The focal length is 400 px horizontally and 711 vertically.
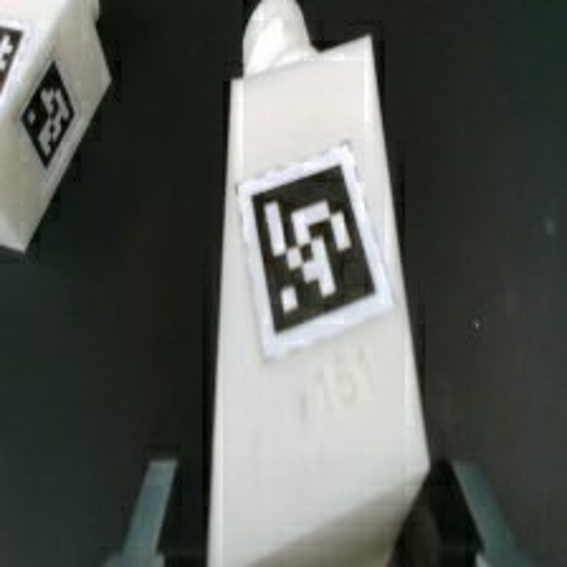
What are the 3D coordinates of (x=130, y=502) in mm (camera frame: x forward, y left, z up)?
(147, 58, -46)

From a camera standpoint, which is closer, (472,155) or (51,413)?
(51,413)

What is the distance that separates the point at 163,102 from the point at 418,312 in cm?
13.3

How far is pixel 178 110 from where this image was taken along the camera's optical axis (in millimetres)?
196

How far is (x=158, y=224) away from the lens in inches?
7.05

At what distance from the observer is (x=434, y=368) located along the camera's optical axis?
16.2 cm

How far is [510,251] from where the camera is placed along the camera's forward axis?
177 mm

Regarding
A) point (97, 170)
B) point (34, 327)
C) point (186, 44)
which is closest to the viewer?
point (34, 327)

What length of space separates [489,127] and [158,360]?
166 millimetres

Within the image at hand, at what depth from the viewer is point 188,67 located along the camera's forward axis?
20.4 centimetres

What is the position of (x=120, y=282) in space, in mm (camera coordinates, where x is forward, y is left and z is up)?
(171, 71, -1)

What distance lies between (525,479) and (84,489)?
0.537 ft

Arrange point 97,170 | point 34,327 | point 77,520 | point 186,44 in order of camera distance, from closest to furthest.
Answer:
1. point 77,520
2. point 34,327
3. point 97,170
4. point 186,44

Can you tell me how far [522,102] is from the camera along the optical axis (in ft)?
0.66

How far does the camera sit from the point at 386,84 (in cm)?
20.3

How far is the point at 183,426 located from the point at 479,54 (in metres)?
0.18

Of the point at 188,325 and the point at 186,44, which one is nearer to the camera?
the point at 188,325

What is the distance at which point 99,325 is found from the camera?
166 millimetres

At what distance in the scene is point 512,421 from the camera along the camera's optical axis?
0.16 m

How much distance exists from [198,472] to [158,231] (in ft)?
0.21

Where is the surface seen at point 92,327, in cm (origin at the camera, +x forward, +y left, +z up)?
(16.5, 8.0, -1.1)

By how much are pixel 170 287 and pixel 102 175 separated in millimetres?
48

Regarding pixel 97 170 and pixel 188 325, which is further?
pixel 97 170
